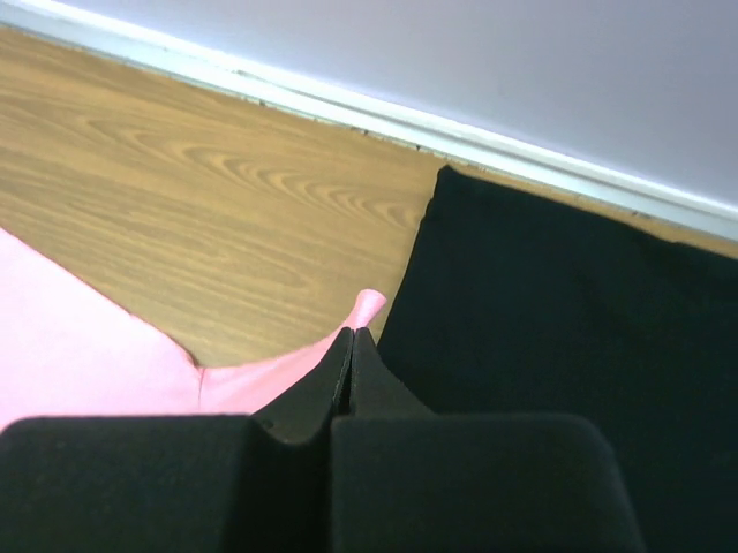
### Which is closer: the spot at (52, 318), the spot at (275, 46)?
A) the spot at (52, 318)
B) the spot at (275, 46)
A

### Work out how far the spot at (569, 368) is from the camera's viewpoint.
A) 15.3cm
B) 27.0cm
B

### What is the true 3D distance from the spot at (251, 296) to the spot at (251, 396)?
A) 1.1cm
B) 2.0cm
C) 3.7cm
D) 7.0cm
D

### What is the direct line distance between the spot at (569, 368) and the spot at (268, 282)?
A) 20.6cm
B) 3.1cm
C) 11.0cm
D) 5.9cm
A

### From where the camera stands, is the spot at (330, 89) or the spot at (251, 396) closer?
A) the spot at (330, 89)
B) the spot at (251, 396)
B

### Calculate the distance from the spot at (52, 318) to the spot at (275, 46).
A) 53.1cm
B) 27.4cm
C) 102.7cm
B

